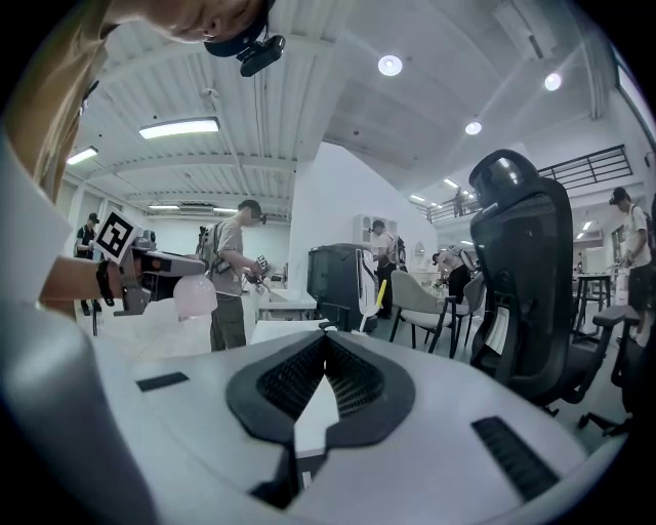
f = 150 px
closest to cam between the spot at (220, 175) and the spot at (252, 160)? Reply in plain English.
That's the spot at (252, 160).
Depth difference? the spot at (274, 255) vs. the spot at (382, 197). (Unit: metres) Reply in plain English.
Close to 1.23 m.
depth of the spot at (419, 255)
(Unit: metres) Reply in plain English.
3.39 m.
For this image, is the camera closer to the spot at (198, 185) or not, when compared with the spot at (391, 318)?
nope
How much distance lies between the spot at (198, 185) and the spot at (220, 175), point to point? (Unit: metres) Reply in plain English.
They're about 0.89 m apart.
